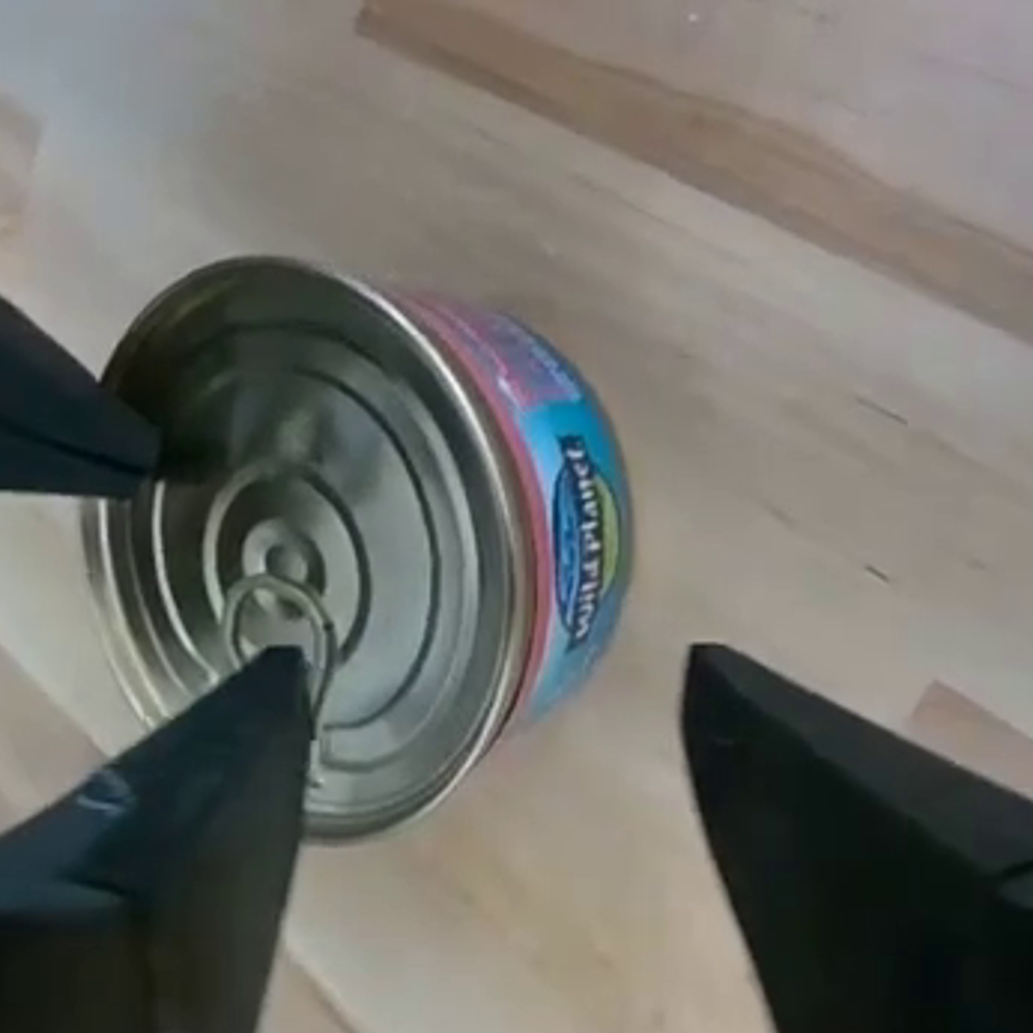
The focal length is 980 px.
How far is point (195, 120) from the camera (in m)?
0.195
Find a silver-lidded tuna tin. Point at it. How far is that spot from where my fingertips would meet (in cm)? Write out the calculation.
Where the fingertips would meet: at (519, 700), depth ≈ 10.9 cm
Silver-lidded tuna tin: at (380, 523), depth ≈ 13.6 cm
Ahead = object depth - fingertip depth = 13.6 - 10.9 = 2.7 cm
Right of the fingertips ≈ -1.7 cm
Down from the fingertips ≈ -2.0 cm
Straight-line distance = sqrt(ahead^2 + right^2 + down^2) = sqrt(2.7^2 + (-1.7)^2 + (-2.0)^2) = 3.8 cm
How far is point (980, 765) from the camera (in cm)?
13.1
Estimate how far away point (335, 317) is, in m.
0.132
